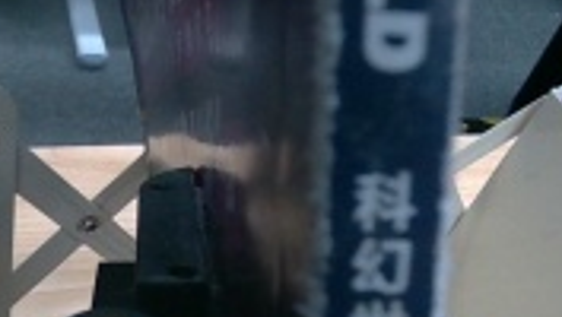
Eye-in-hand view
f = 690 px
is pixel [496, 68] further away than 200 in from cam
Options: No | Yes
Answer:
No
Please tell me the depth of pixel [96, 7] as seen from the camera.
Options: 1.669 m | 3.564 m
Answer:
1.669 m
